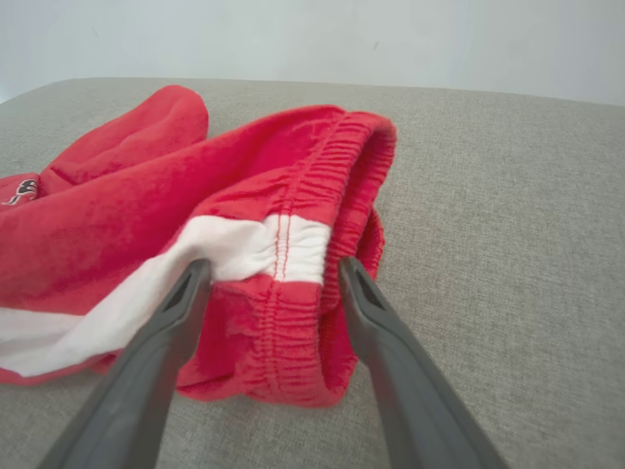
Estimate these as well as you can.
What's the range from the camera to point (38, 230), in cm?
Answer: 10.5 cm
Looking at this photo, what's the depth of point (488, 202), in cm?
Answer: 18.3 cm
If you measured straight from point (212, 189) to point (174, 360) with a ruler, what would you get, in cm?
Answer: 7.0 cm
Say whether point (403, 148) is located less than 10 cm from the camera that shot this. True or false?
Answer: false
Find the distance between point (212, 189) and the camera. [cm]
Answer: 12.4 cm
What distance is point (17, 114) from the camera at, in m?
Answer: 0.395 m
